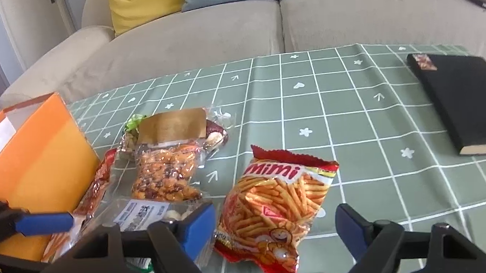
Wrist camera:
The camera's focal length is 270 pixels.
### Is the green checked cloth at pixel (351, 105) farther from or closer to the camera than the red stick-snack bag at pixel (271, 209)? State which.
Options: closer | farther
farther

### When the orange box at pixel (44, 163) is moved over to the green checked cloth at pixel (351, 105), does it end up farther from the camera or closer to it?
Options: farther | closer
farther

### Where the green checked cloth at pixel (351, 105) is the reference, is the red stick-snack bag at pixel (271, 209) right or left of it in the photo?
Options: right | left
left

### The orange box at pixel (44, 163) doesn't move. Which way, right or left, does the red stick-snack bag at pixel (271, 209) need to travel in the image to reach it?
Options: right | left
left

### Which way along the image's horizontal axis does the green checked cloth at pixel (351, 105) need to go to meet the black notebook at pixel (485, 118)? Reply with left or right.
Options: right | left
right

